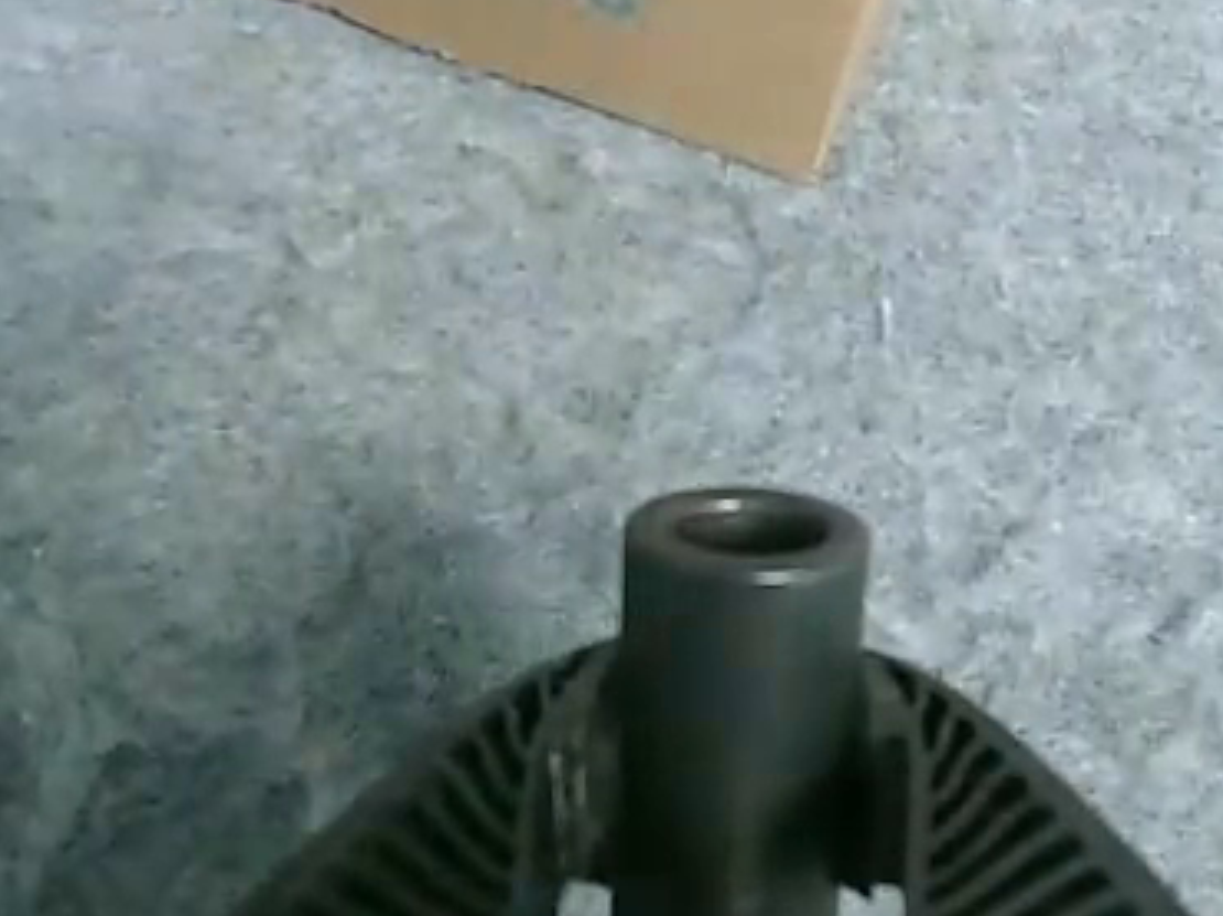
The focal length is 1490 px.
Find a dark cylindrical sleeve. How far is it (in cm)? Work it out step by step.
Pixel: (742, 715)
Edges: (618, 738), (863, 743)
Size in pixels = √((863 - 618)² + (743 - 738)²) = 245 px
Physical size ≈ 2.0 cm
Distance from the camera = focal length × physical size / size in pixels = 1490 × 2.0 / 245 = 12.2 cm
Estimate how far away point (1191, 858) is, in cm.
19.3
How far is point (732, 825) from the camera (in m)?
0.116
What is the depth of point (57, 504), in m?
0.192
